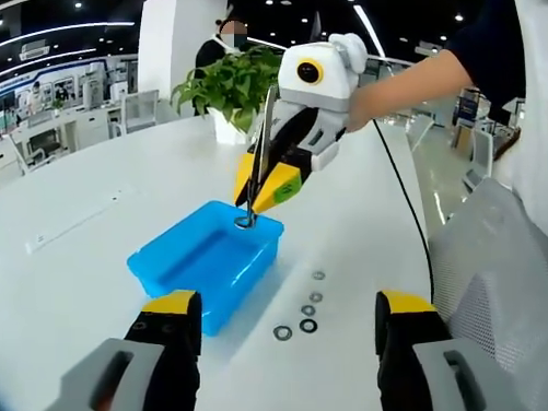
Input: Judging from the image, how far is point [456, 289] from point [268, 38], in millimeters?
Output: It's about 5809 mm.
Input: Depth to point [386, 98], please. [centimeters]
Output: It's 26.0 cm away.
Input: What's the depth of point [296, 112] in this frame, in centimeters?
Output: It's roughly 22.9 cm from the lens.
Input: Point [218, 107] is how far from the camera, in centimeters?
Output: It's roughly 60.6 cm from the lens.
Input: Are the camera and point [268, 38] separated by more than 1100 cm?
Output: no
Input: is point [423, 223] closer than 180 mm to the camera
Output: no
